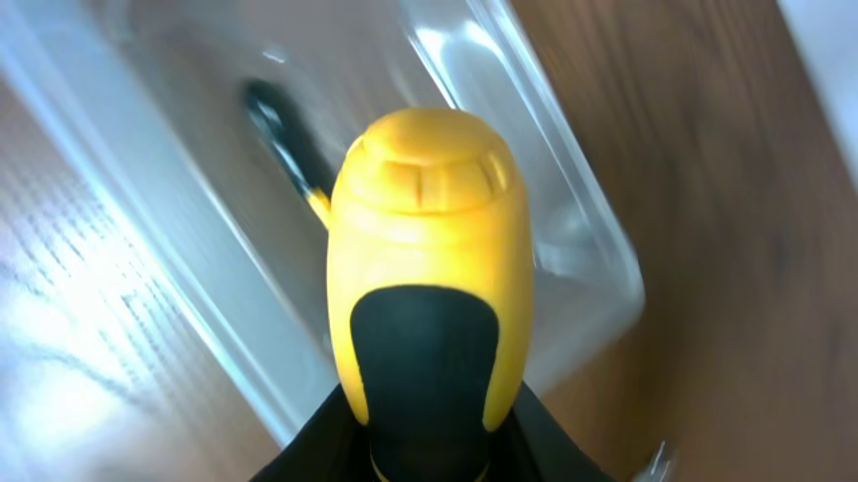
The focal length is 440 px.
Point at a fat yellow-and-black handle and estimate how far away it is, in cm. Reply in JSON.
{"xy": [424, 213], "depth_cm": 6.0}
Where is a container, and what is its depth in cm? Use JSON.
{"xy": [126, 68], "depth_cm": 25.8}
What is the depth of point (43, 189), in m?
0.255
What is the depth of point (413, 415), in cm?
6.6
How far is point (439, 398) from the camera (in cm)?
6.5
